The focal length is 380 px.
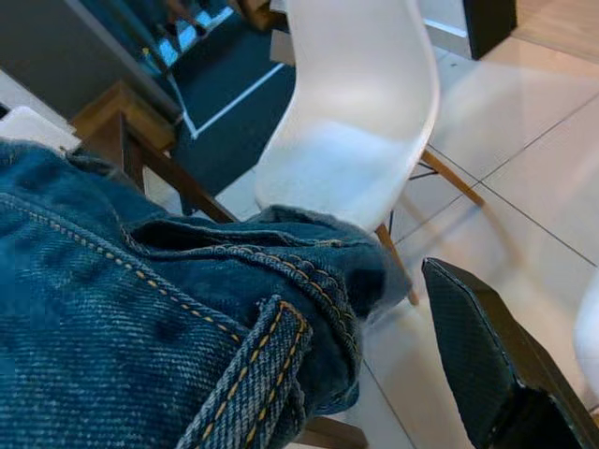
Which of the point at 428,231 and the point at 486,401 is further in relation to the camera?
the point at 428,231

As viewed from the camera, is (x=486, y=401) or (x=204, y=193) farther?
(x=204, y=193)

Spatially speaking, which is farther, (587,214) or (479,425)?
(587,214)

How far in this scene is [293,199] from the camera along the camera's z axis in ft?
2.88

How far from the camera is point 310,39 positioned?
869 millimetres

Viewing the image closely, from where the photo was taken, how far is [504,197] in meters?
1.02

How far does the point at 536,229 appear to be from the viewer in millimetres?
950

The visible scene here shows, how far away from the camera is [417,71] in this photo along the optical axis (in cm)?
75.0

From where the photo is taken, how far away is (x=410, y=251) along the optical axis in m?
1.07

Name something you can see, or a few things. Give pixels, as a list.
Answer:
- denim (188, 308)

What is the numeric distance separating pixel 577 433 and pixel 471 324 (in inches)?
0.96

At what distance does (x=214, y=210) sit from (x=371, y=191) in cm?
45.9

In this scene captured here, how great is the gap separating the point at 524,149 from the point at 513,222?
0.751 feet

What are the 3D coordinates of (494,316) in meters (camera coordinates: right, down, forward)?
(0.041, 0.021, 0.080)

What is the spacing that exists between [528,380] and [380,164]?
77.3 centimetres

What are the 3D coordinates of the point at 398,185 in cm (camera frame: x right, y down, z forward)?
(19.3, -6.6, 74.1)

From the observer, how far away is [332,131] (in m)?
0.92

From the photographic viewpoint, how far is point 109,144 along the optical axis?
0.82m
